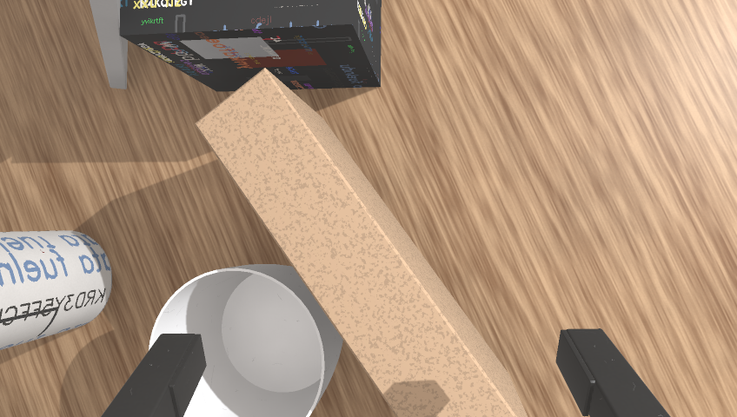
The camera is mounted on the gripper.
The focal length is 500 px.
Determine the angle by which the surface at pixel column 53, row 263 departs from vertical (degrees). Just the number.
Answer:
0
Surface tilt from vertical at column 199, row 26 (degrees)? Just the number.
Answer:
89
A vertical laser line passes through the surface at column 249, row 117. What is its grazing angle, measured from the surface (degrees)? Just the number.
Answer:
90
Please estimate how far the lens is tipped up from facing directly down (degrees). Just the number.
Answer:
8
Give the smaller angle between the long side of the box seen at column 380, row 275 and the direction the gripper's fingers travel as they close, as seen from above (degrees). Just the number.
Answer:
55
